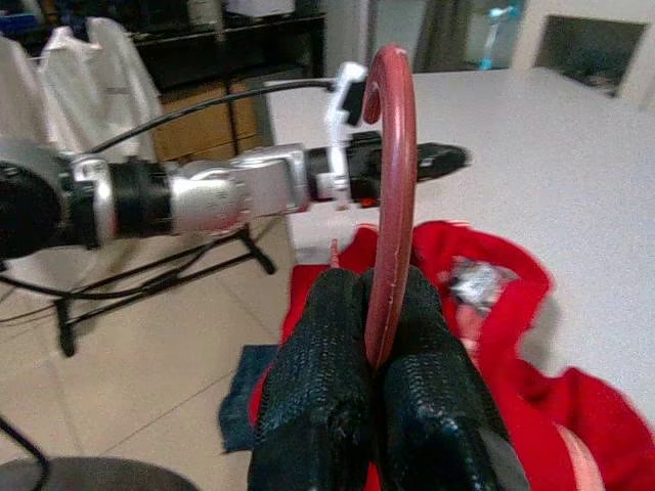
Guess how far the spot at pixel (x=401, y=131) is from the lens. In mm, please. Digits only.
Answer:
60
I want the one farther from the camera, the spot at pixel (x=130, y=176) or the spot at pixel (x=338, y=129).
Answer:
spot at pixel (x=338, y=129)
How far away from the viewer does the spot at pixel (x=538, y=24) sit? In mm, please. Digits only.
Answer:
1114
